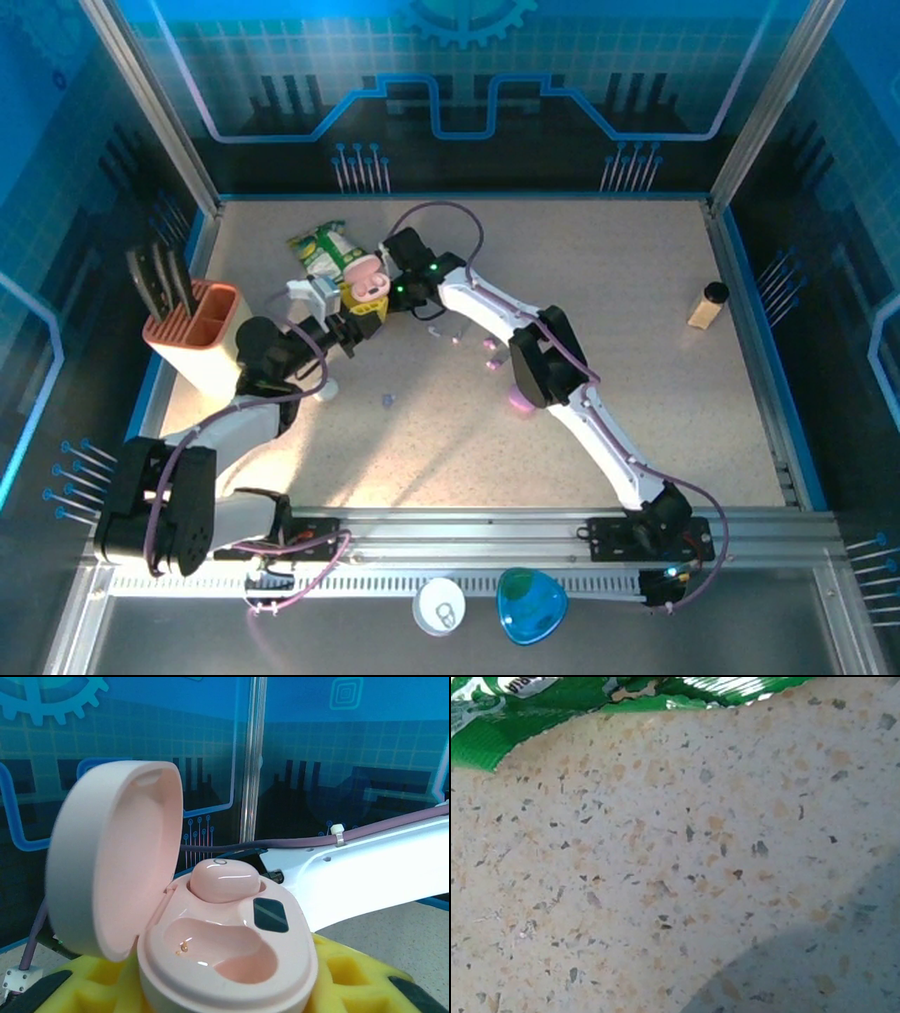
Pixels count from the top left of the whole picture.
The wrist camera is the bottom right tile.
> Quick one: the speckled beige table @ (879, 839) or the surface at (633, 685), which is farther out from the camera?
The surface at (633, 685) is the more distant one.
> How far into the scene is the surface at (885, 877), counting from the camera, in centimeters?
That's 8.4 centimeters.
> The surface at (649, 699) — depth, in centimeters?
About 11.1 centimeters from the camera.
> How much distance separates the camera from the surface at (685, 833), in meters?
It's about 0.107 meters away.
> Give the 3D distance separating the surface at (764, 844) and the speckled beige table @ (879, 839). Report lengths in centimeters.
Best guess: 2.2 centimeters.
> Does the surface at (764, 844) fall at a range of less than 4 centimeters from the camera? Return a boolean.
false
